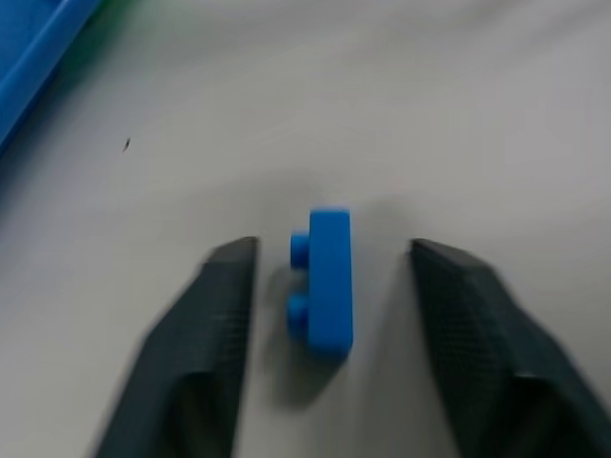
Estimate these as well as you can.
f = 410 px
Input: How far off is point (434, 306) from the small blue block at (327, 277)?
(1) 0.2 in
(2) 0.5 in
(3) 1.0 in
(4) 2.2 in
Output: (3) 1.0 in
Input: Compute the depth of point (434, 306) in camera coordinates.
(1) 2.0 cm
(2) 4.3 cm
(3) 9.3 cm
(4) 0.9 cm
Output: (3) 9.3 cm
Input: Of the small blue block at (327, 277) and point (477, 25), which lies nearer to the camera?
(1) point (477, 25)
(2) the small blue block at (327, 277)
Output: (2) the small blue block at (327, 277)
